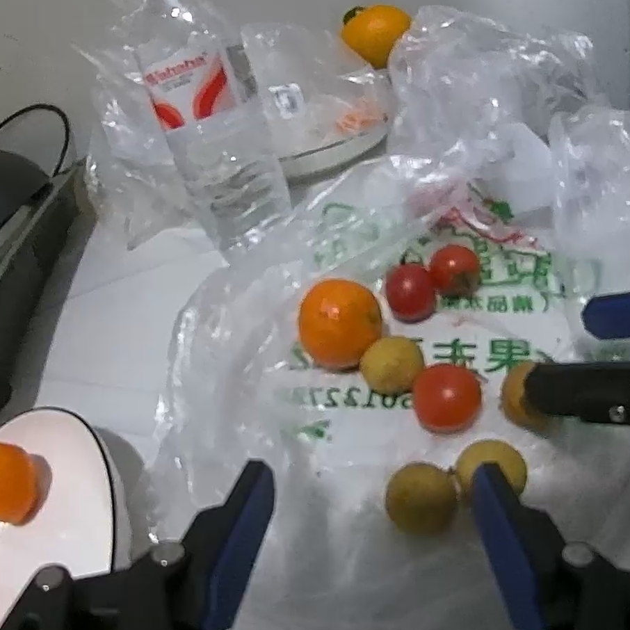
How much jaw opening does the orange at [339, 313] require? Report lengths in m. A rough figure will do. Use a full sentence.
To grasp the orange at [339, 313], the gripper must open about 0.04 m.
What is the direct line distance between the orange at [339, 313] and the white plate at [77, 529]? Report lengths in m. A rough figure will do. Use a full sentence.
Measured point to point, the orange at [339, 313] and the white plate at [77, 529] are 0.17 m apart.
